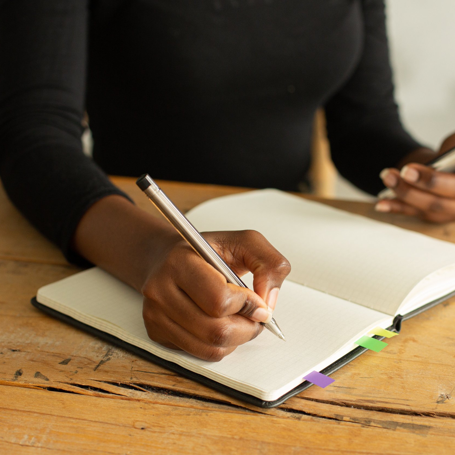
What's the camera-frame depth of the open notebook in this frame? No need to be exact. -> Maybe 623 mm.
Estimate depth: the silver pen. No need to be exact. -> Estimated at 547 mm.
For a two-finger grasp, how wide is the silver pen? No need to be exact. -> Approximately 9 mm.
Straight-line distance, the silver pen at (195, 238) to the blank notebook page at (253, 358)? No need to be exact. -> The distance is about 81 mm.
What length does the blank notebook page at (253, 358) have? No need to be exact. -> Roughly 227 mm.
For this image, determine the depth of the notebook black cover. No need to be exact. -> The notebook black cover sits about 541 mm away.
